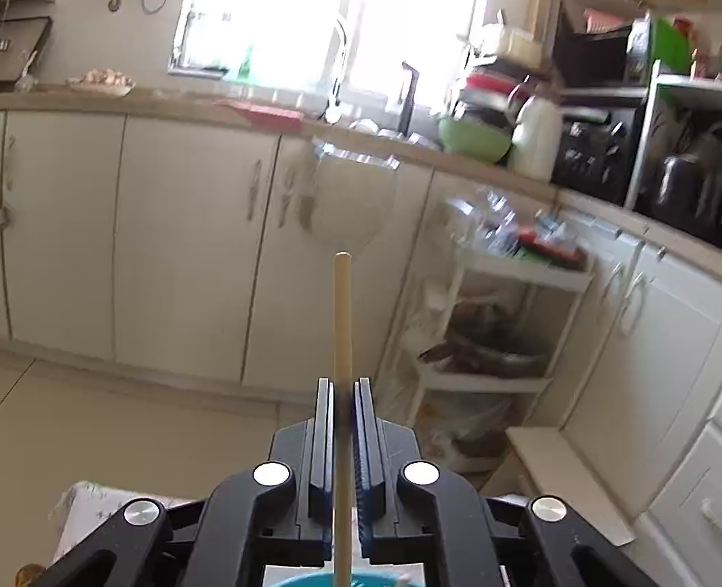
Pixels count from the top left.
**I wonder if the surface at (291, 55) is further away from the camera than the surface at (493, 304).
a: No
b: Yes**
b

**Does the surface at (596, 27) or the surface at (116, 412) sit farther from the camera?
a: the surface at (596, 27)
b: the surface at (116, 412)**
a

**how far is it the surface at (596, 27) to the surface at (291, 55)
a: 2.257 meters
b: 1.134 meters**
b

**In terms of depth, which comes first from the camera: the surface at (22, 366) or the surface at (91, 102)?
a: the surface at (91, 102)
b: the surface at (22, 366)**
a

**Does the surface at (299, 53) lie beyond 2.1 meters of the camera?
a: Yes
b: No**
b

